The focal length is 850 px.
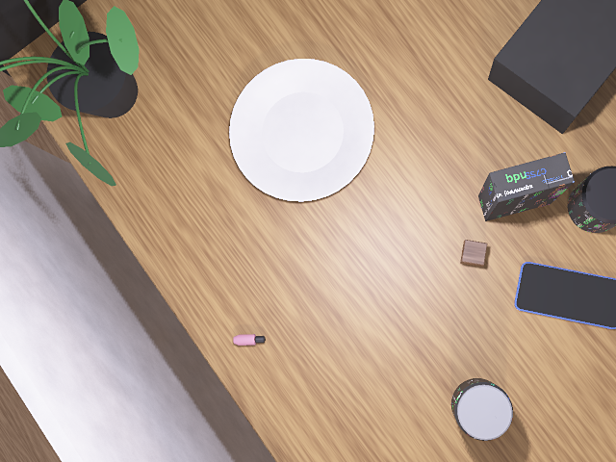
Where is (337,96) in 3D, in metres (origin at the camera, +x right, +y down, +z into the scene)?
(0.043, -0.195, 1.230)

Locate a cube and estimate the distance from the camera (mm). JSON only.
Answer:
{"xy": [474, 253], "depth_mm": 1158}

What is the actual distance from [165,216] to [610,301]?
0.639m

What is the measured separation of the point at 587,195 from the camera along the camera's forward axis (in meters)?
1.072

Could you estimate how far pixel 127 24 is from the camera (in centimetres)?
104.0

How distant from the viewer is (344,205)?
4.000ft

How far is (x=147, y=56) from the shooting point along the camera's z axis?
128.2 cm

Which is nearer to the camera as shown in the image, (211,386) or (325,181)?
(325,181)

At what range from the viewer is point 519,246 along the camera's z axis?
1.183 metres

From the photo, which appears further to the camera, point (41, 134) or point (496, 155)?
point (41, 134)

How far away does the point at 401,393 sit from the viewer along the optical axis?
3.866 ft

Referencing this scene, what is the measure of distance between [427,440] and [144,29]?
73.2 centimetres

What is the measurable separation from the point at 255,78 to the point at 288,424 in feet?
1.635

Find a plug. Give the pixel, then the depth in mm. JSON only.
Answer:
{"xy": [248, 340], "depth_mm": 1197}

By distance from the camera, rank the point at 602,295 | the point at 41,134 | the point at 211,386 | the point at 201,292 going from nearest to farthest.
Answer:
1. the point at 602,295
2. the point at 201,292
3. the point at 211,386
4. the point at 41,134

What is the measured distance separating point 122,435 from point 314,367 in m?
0.280

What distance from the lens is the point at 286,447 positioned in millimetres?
1189

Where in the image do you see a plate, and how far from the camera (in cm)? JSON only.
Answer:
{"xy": [301, 130], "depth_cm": 123.6}

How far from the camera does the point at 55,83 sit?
1184mm

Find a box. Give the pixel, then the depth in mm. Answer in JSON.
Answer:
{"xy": [525, 186], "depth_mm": 1015}

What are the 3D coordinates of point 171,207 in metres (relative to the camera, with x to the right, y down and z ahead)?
(-0.200, -0.035, 1.250)
